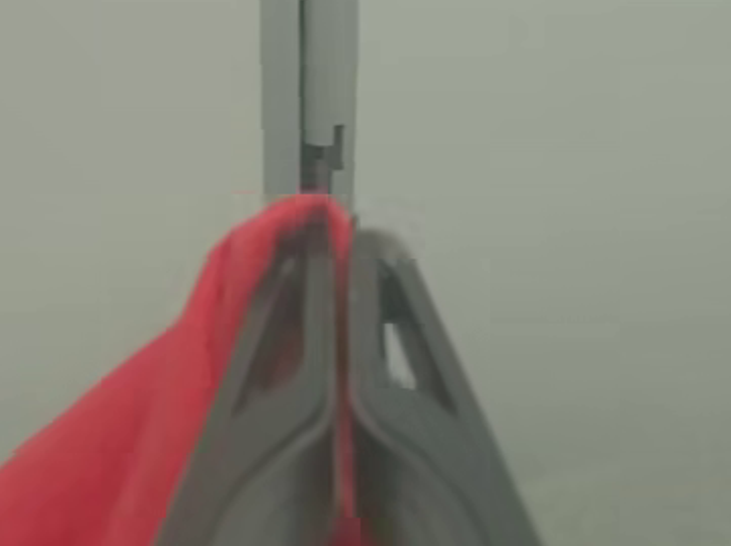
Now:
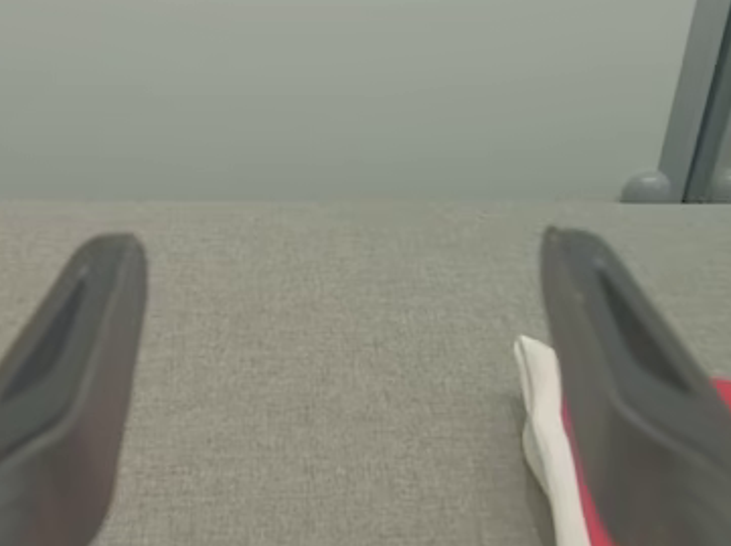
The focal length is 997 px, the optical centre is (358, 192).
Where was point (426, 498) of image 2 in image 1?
out of view
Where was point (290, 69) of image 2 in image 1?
out of view
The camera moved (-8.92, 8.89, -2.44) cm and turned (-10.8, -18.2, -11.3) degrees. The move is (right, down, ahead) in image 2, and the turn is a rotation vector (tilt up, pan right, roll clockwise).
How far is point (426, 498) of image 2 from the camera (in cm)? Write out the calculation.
Same point in image 1: out of view, so can't triangulate
Depth: about 30.7 cm
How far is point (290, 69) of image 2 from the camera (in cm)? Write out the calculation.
Same point in image 1: out of view, so can't triangulate
Depth: about 73.4 cm
